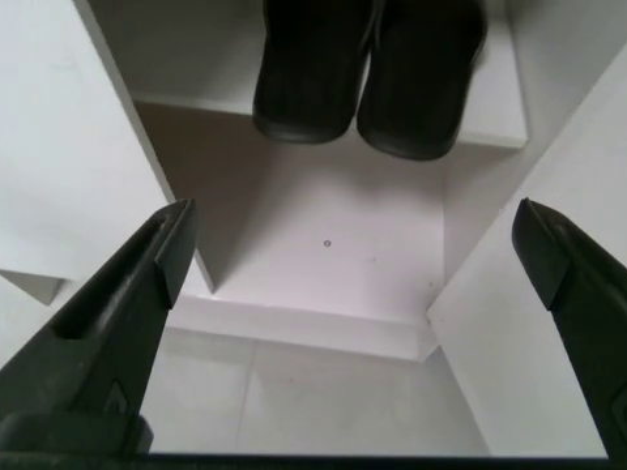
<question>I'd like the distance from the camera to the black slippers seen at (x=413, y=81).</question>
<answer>About 27.9 centimeters</answer>
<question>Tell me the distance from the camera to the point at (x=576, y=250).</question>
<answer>About 9.5 centimeters</answer>
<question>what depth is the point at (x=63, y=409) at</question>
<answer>About 6.3 centimeters</answer>
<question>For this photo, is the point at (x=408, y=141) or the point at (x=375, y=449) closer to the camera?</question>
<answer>The point at (x=408, y=141)</answer>
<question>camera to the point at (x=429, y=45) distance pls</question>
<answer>About 28.3 centimeters</answer>
